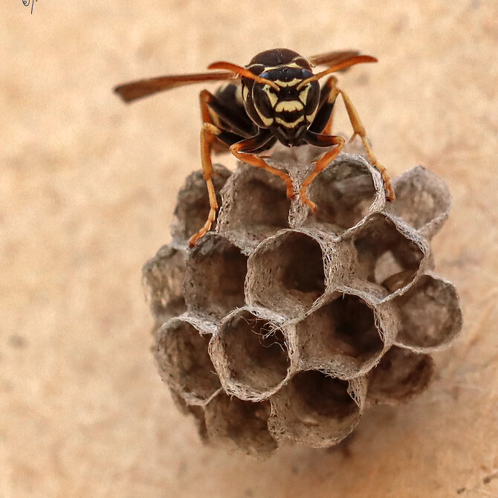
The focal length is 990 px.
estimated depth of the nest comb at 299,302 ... 2.4 in.
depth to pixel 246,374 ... 2.3 in.
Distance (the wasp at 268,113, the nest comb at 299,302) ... 0.5 in.
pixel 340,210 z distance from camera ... 2.5 in.
